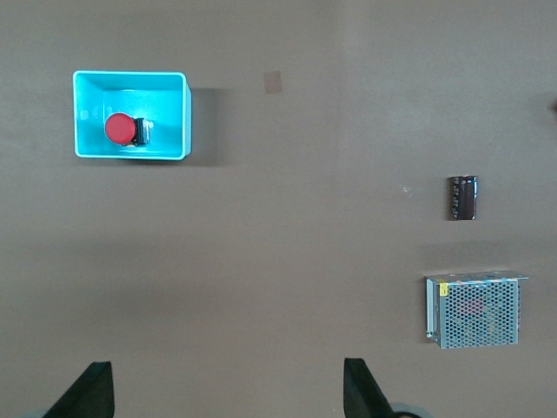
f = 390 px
would 60 cm of forward travel leave the gripper short of the red button at 121,125
True or false?
Answer: False
How far left or right should I steer the arm to line up with the red button at 121,125?
Answer: Left by 15.8 cm
how far is the red button at 121,125 off the gripper line vertically in the hand cam
Answer: Up by 15.3 cm
